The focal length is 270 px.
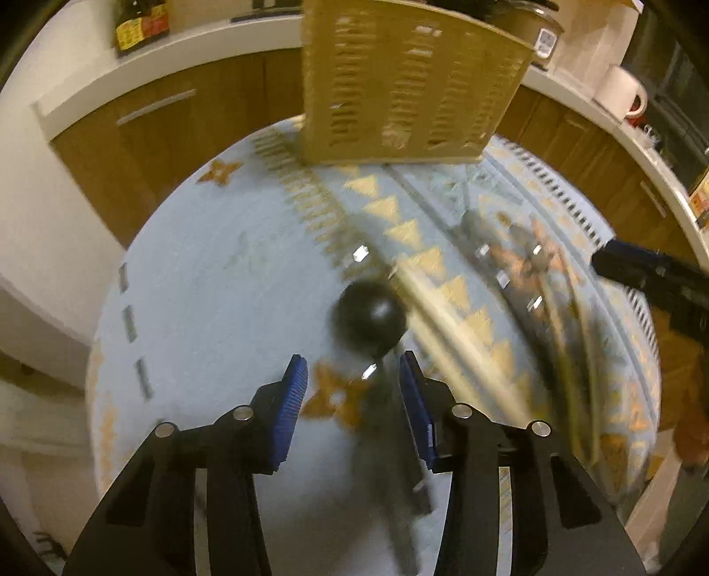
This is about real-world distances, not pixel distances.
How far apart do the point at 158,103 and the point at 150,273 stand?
0.319 m

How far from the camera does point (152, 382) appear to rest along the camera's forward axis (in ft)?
0.425

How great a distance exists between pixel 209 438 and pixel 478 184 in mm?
277

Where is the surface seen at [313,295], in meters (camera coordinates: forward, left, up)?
(0.166, 0.025, 0.000)

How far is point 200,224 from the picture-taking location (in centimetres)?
18.1

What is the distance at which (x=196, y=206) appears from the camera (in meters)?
0.188

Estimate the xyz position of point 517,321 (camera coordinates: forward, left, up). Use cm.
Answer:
(17.3, -11.9, -1.9)

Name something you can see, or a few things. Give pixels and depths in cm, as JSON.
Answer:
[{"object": "black ladle", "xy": [370, 317], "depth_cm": 14.1}]

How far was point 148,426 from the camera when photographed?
117 mm

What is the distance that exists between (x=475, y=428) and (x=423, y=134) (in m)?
0.224

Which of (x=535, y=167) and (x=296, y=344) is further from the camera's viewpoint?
(x=535, y=167)

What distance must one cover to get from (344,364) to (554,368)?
15.8 centimetres

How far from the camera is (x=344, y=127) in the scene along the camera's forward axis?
184 mm

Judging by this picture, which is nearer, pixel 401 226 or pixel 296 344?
pixel 296 344

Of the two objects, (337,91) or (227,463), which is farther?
(337,91)

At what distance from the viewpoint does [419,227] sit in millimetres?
197

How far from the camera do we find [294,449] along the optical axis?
12.7 cm

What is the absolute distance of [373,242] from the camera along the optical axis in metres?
0.187
